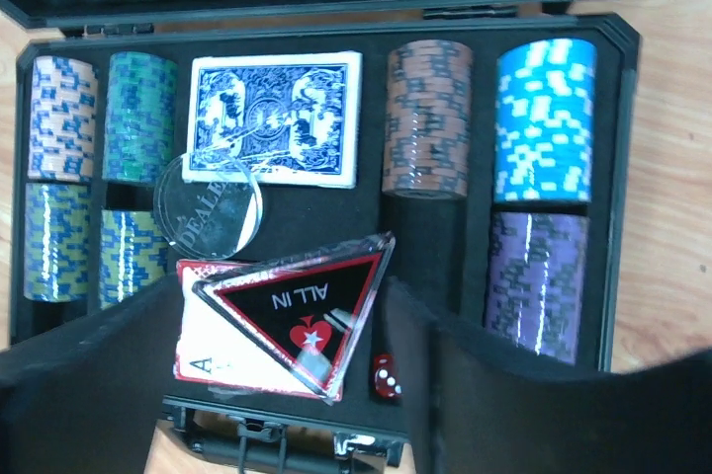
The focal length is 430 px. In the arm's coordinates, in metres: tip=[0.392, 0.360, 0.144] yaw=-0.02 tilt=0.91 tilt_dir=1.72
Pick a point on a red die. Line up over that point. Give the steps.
Red die: pixel (385, 375)
Going straight down, the gripper lands at: (314, 274)
Error right in the image ≈ 0.032 m
Error up in the image ≈ -0.053 m
Image right, in the arm's axes = (cos(yaw), sin(yaw)) = (cos(-0.02), sin(-0.02)) = (1.000, -0.020)
Image up, in the arm's axes = (-sin(yaw), cos(yaw)) = (0.020, 1.000)
Move = error right · image right + error up · image up = 0.032 · (1.000, -0.020) + (-0.053) · (0.020, 1.000) = (0.031, -0.054) m
Target = tip + move = (0.392, 0.360) + (0.031, -0.054) = (0.423, 0.306) m
Distance to move = √(0.031² + (-0.054)²) = 0.062 m
Lined up before the move (within 0.02 m)? 0.062 ≥ 0.02, so no
